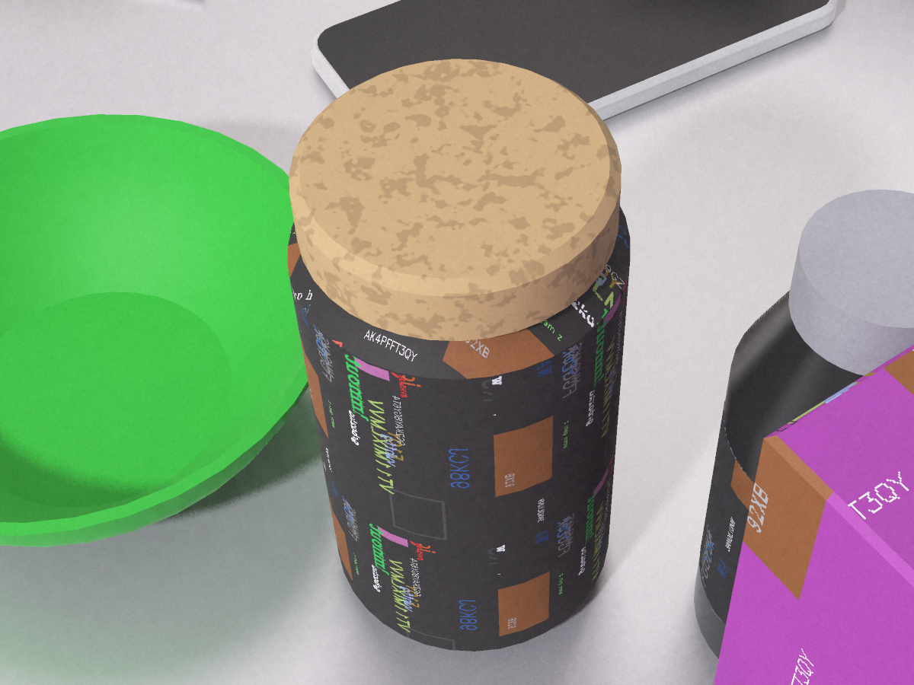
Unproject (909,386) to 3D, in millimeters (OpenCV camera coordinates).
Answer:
(44, 4, 152)

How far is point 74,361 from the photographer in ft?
1.259

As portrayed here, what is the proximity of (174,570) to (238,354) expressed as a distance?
0.058 m

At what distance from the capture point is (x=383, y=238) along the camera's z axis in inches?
9.78

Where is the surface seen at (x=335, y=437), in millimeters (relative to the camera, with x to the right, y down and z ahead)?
(-22, 17, 288)

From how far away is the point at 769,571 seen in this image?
16.3cm

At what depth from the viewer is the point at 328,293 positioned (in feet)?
0.844

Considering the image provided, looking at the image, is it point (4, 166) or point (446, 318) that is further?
point (4, 166)

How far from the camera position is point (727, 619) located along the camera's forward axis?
17.8 cm

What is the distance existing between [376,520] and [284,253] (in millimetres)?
97

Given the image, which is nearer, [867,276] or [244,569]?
[867,276]

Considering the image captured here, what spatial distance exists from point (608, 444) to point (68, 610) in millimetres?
129

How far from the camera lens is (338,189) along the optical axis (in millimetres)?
256

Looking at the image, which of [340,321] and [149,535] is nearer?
[340,321]

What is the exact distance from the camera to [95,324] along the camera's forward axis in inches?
15.39

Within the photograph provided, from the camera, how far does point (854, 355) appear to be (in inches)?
9.85

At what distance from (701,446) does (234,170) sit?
0.429ft
